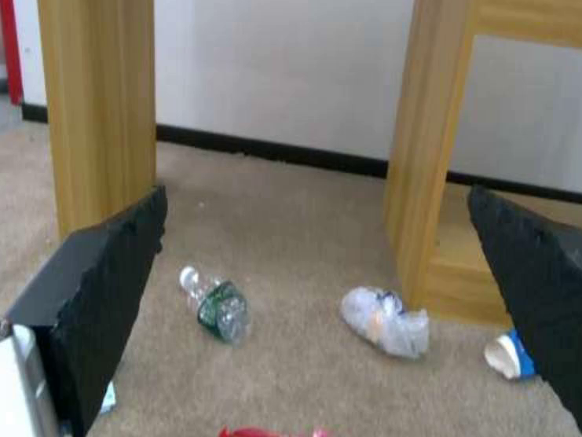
Along its longest axis, the small bottle measures 15.7 cm.
